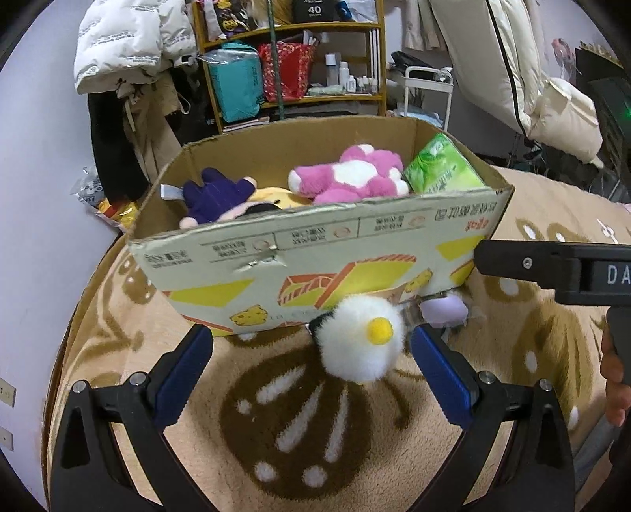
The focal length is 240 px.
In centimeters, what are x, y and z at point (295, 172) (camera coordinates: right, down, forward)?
(-1.3, -7.0, 19.3)

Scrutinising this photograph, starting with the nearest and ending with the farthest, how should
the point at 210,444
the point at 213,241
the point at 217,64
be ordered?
the point at 213,241, the point at 210,444, the point at 217,64

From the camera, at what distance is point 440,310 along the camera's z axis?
0.585ft

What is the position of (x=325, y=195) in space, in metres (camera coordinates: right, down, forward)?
(0.011, -0.048, 0.185)

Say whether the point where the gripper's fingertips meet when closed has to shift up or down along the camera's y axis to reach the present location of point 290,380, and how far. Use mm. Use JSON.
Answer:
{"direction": "down", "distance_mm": 56}

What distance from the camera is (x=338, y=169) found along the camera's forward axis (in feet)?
0.65

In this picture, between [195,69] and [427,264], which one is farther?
[195,69]

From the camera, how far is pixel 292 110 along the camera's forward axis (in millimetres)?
869

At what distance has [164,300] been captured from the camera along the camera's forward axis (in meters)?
0.22

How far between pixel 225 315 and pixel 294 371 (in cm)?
6.5

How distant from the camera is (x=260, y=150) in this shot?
21.7 cm

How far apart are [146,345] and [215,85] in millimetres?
927

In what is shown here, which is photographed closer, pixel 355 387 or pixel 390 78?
pixel 355 387

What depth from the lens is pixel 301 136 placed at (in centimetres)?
21.4

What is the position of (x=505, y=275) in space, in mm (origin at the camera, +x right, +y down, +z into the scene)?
(99, 9, 96)

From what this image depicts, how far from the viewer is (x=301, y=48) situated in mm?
648

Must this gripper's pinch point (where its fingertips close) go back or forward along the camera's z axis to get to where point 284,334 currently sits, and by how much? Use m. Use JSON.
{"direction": "forward", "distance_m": 0.054}

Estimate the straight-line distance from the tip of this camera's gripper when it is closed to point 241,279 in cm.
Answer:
4.5

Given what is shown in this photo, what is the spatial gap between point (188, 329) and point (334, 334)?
140 millimetres

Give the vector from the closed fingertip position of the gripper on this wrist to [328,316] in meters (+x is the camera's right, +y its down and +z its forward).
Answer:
(0.010, 0.001, 0.013)

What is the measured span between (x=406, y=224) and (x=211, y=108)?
42.01 inches

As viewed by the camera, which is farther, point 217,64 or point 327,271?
point 217,64

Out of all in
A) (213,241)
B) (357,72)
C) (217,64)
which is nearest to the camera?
(213,241)

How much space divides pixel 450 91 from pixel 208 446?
41.95 inches

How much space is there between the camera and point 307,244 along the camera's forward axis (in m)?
0.12

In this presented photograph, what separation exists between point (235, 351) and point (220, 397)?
4.0cm

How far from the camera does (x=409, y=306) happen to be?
19.4 cm
